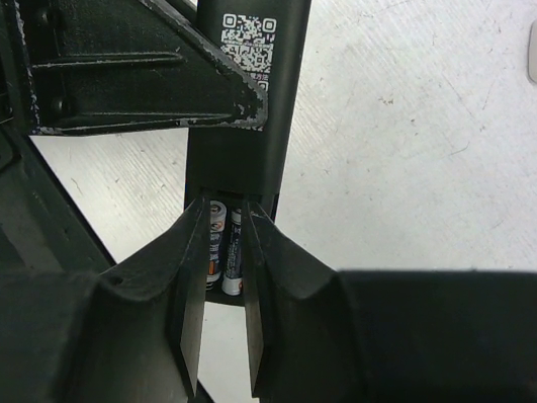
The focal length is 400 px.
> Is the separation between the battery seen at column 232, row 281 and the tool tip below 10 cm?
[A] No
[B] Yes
[B] Yes
